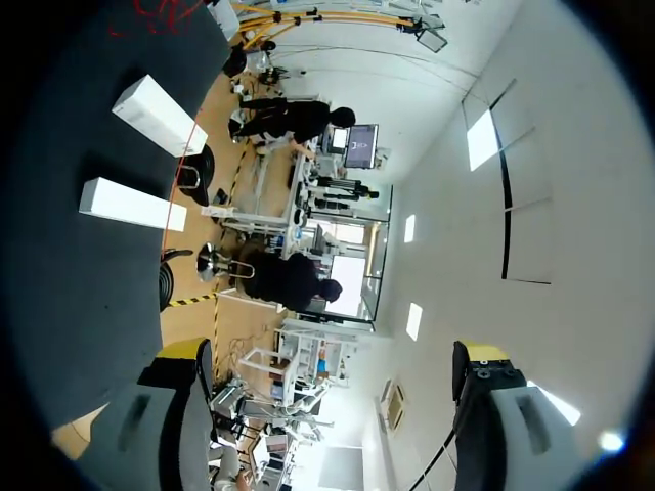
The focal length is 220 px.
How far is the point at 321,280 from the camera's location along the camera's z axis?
5.695 feet

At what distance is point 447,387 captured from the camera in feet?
5.959

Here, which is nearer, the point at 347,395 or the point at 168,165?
the point at 168,165

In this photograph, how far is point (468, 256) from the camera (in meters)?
2.109

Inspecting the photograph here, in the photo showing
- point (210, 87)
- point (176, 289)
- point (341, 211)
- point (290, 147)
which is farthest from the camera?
point (341, 211)

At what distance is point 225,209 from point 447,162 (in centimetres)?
311.4

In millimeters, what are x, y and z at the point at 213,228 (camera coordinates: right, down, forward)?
(-1159, -211, 1856)

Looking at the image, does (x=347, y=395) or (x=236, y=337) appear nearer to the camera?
(x=236, y=337)

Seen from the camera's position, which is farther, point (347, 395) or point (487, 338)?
point (347, 395)

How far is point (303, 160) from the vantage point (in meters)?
1.966

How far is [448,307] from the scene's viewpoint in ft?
7.732

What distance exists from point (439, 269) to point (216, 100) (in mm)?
3408

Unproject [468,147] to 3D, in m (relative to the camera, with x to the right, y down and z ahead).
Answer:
(1.717, -1.305, 2.123)

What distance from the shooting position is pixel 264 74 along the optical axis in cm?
183.7

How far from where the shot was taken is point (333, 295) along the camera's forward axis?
1709 mm

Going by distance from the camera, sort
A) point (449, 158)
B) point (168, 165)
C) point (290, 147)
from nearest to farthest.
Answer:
point (168, 165) < point (449, 158) < point (290, 147)

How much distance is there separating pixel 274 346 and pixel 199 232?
11.134ft

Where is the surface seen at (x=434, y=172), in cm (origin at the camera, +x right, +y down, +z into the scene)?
(183.4, -141.3, 342.4)

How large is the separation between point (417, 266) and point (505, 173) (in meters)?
2.680

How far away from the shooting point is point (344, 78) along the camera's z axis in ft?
7.310

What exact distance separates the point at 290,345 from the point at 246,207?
325.8 centimetres

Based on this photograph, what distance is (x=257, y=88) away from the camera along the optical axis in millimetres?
1892

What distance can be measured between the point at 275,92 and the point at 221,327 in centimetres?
314.1
